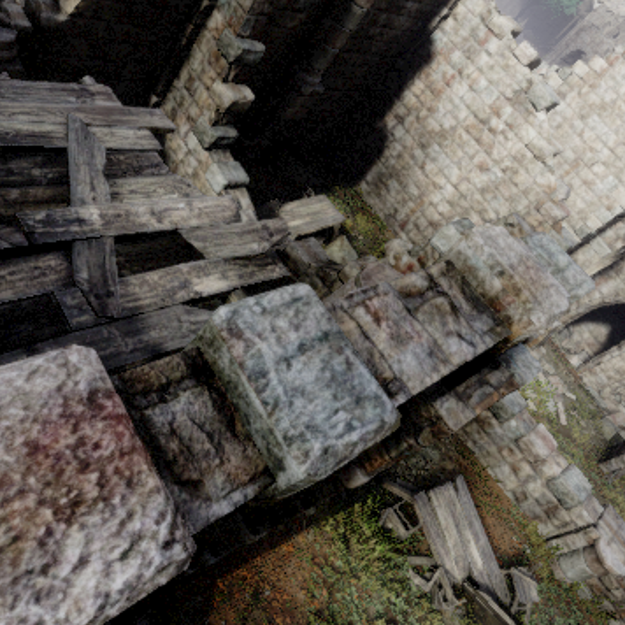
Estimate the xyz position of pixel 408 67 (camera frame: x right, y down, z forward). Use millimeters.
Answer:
(3109, -8340, 19288)

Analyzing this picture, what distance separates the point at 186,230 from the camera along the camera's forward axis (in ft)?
17.8

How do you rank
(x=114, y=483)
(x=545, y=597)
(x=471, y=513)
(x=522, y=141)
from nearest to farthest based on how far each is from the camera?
(x=114, y=483)
(x=471, y=513)
(x=545, y=597)
(x=522, y=141)

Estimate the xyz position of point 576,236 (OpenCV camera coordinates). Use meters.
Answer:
(9.26, -2.85, 21.94)

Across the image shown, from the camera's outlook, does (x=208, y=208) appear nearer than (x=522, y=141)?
Yes

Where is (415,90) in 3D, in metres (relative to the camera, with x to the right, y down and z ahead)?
(3.33, -7.55, 19.32)

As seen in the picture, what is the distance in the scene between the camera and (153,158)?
5891 millimetres

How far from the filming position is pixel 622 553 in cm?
1407

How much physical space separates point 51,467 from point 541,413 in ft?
62.0

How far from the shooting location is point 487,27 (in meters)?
17.6

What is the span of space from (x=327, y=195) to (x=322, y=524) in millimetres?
11908

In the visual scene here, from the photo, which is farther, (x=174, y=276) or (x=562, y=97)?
(x=562, y=97)

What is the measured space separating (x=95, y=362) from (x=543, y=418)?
61.4 feet

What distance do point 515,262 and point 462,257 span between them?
1.27ft

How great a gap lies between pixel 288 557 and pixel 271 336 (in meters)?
9.34

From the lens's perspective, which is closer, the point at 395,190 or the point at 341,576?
the point at 341,576

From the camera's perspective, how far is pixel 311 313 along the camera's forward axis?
257cm

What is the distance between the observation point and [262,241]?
223 inches

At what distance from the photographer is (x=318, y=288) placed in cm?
1185

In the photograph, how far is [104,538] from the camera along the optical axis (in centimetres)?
155

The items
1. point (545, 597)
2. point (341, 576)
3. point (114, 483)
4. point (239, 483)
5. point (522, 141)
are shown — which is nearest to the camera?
point (114, 483)

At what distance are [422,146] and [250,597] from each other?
49.7 feet

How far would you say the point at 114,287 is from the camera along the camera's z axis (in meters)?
4.43
